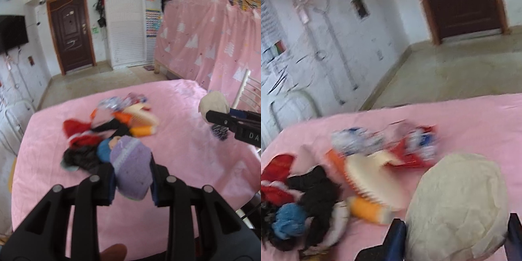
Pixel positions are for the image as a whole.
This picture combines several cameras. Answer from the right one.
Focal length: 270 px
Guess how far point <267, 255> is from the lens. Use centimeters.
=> Depth: 25.6 centimeters.
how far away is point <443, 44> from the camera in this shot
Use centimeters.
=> Depth: 302.8 centimeters.
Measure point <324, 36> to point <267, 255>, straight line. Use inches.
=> Somewhere around 69.9 inches.
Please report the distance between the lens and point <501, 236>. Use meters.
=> The camera is 0.090 meters from point <501, 236>.
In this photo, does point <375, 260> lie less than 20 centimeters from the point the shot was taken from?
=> yes
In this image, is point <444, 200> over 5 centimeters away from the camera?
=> yes
